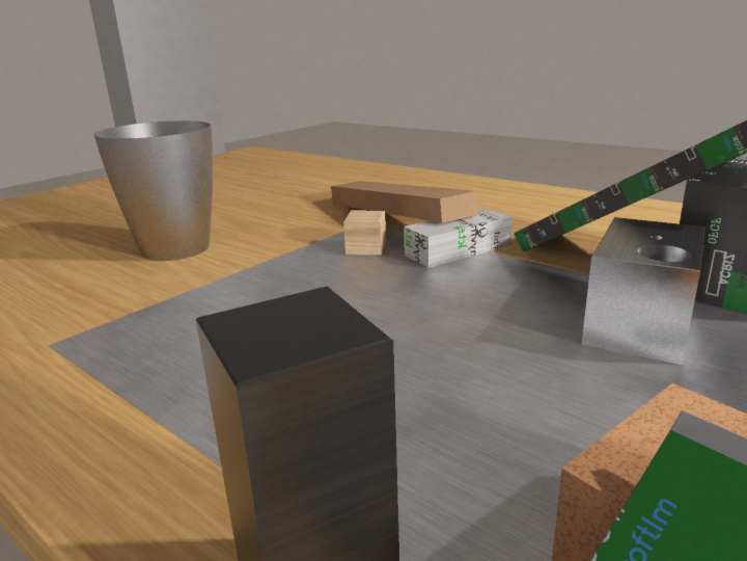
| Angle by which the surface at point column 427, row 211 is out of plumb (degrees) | 0 |
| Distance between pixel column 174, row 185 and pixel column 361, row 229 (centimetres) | 16.6 |
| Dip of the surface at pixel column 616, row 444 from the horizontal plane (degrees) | 0 |
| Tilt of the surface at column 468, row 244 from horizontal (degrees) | 90 |
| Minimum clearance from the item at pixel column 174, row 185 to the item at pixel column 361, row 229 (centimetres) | 13.0 |
